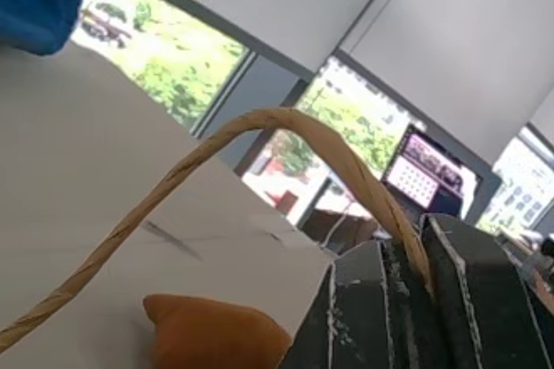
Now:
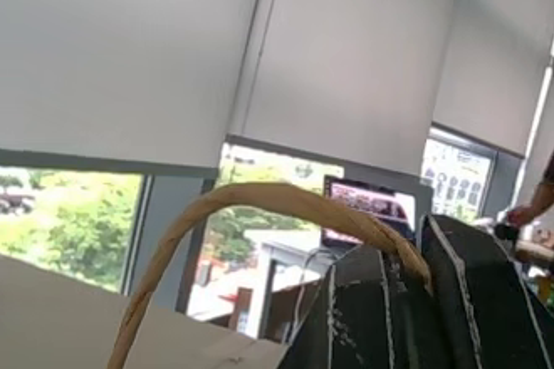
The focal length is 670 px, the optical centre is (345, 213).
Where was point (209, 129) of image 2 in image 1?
[324, 34]
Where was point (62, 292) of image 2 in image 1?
[149, 114]
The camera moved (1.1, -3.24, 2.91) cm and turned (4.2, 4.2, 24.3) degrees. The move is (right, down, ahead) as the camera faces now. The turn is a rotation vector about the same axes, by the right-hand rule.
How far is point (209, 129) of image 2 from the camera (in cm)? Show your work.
In image 1: (324, 34)
Lens distortion: small
Without the rotation = (324, 34) rotated by (-4.2, -4.2, -24.3) degrees = (215, 117)
Disparity in y = 117 - 129 = -12 px
Pixels from centre = 117 - 213 = -96 px
Depth = (focal length × move down - pixels from centre × move ahead) / disparity = (670 × (-3.24) - (-96) × 2.91) / (-12) = (-2170.8 - (-279.36)) / (-12) = -1891.44 / (-12) = 157.6 cm
